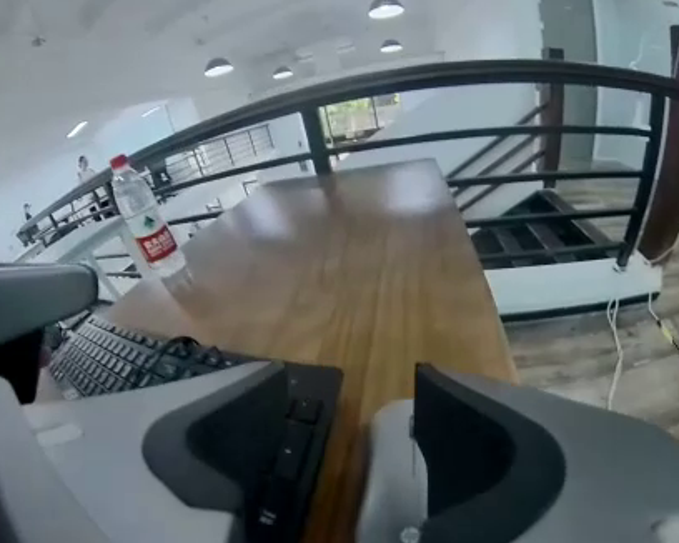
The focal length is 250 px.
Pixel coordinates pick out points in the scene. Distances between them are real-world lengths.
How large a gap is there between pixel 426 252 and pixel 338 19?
261.14 inches

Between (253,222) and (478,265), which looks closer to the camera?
(478,265)

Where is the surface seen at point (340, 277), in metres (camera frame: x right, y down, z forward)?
(0.001, 0.008, 0.324)

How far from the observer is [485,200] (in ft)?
7.11

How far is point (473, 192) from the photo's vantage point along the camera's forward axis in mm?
2184

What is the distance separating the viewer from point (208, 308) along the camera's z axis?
1.071ft

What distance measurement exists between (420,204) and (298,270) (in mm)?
262

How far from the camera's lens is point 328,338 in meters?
0.25

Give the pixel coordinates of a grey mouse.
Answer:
[395,500]

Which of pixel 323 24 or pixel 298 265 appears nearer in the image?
pixel 298 265

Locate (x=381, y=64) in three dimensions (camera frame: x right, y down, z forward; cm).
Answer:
(106.0, -536.3, 522.5)

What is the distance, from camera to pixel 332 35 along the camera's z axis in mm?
4448

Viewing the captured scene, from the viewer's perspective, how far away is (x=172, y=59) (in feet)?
12.22

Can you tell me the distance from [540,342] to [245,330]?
3.851 feet

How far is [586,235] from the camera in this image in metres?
1.23

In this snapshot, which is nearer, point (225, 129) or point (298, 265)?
point (298, 265)

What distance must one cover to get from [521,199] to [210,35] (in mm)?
6547

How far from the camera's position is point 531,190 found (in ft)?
6.32
